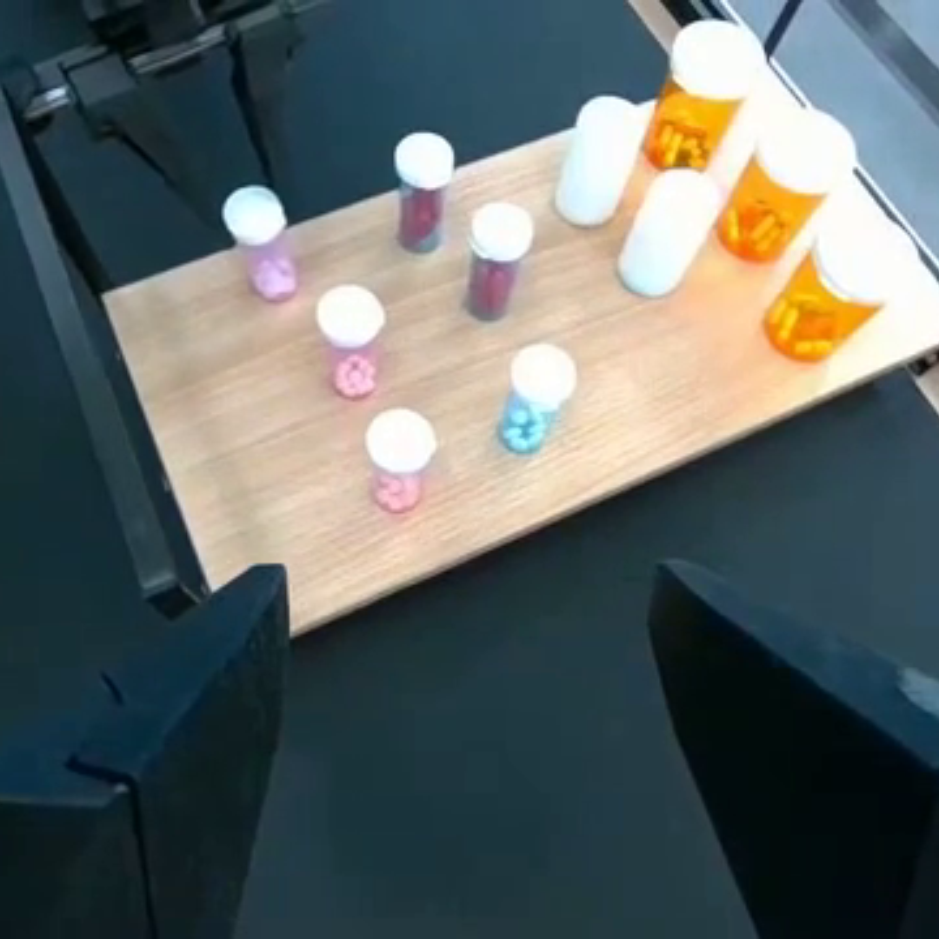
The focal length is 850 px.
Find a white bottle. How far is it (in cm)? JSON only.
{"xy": [684, 196], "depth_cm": 37.8}
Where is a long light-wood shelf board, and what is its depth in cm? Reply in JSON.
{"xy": [689, 382], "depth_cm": 41.6}
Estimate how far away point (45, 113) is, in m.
0.338
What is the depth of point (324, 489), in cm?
39.4
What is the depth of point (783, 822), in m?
0.076
